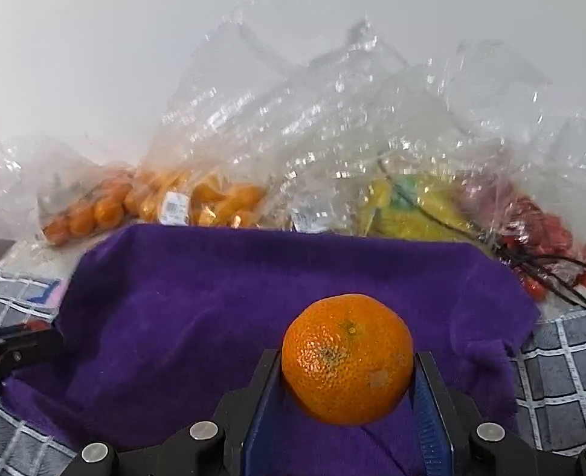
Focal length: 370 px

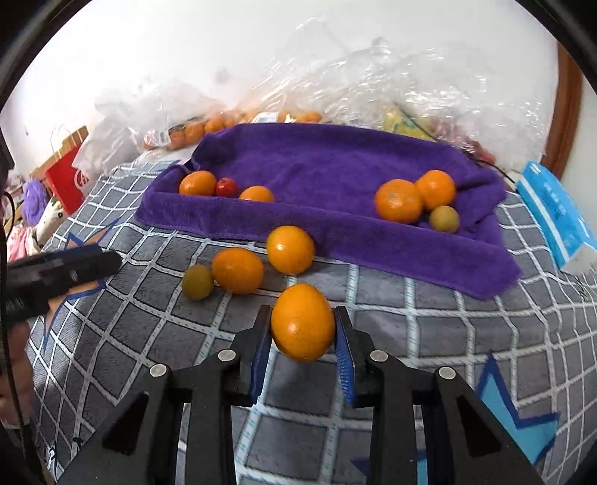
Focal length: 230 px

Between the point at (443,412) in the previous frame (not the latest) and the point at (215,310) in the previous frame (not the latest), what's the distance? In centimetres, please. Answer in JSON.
{"answer_cm": 24.0}
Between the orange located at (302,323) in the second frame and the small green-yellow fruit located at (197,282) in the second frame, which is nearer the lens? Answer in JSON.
{"answer": "orange"}
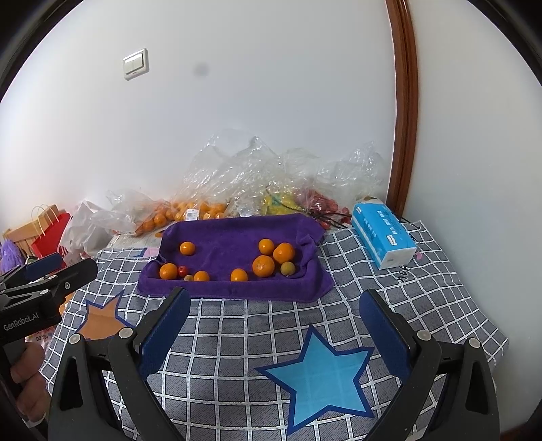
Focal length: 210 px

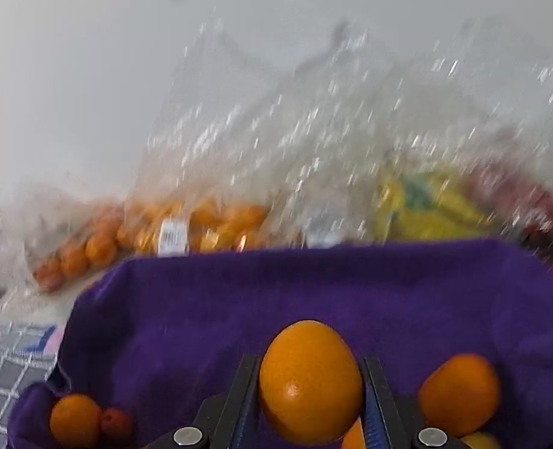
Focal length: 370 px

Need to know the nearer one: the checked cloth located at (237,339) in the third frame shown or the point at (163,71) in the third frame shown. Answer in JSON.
{"answer": "checked cloth located at (237,339) in the third frame shown"}
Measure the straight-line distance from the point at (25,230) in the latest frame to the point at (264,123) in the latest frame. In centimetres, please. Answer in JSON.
{"answer_cm": 27.2}
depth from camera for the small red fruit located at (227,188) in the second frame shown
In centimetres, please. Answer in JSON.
{"answer_cm": 21.8}
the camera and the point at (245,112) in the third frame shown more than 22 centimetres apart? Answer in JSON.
{"answer": true}
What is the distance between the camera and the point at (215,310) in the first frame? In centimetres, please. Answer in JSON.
{"answer_cm": 29.4}
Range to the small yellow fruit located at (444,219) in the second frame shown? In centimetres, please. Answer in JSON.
{"answer_cm": 17.0}
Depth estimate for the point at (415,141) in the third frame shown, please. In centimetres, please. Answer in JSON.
{"answer_cm": 49.3}
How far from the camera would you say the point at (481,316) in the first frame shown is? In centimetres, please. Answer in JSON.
{"answer_cm": 21.6}
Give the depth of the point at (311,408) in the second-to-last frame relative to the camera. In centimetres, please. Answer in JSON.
{"answer_cm": 19.7}
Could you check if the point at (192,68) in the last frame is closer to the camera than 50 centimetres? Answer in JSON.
{"answer": true}
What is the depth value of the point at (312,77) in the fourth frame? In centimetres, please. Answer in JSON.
{"answer_cm": 33.8}
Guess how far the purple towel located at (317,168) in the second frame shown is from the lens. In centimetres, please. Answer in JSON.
{"answer_cm": 26.2}
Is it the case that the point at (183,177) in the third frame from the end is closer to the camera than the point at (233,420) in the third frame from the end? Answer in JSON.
{"answer": false}
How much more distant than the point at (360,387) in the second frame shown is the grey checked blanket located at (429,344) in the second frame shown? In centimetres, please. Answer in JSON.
{"answer_cm": 5.5}
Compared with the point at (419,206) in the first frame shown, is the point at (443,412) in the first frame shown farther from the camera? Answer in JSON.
{"answer": false}
